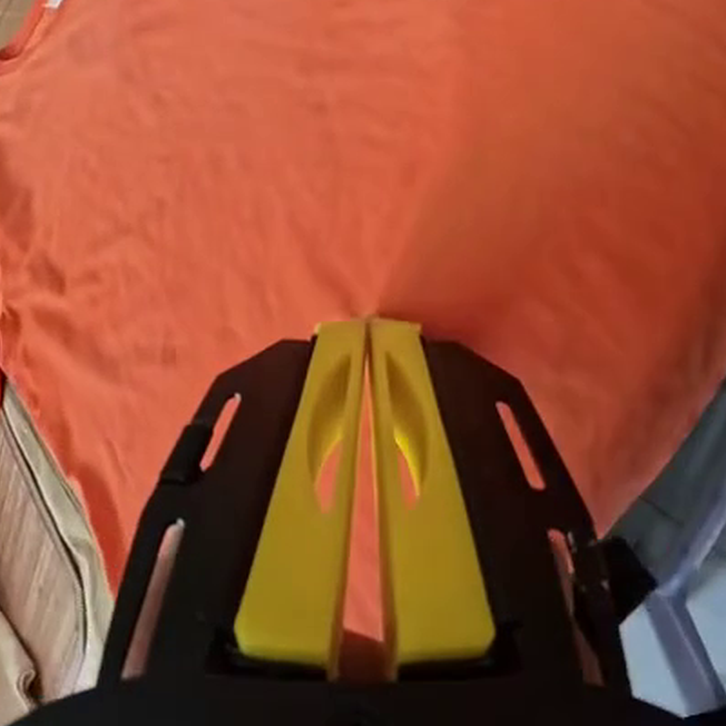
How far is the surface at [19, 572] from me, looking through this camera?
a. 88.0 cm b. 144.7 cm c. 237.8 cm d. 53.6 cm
d
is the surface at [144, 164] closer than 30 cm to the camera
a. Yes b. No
b
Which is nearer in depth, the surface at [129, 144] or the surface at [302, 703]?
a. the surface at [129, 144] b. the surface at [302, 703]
b
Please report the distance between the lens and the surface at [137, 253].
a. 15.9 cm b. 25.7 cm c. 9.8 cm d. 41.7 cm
d
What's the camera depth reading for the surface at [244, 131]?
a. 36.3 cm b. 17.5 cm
a
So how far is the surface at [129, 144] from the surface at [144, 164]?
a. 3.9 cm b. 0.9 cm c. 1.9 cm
a
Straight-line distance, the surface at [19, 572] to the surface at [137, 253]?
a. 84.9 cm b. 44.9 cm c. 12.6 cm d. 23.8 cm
b
